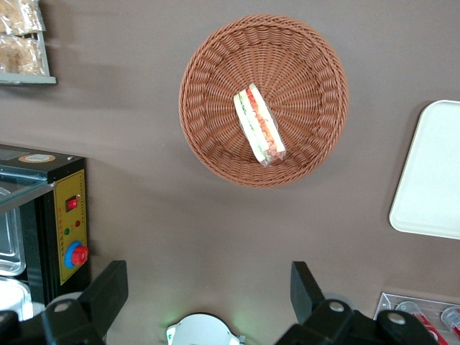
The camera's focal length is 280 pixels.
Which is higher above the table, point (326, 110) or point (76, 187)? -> point (76, 187)
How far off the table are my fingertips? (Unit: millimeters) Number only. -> 416
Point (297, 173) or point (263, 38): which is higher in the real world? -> point (297, 173)
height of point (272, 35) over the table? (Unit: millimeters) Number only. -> 24
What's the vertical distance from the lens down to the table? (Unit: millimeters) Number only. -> 555
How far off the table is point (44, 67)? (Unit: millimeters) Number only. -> 28
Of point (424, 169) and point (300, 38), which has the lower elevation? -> point (424, 169)
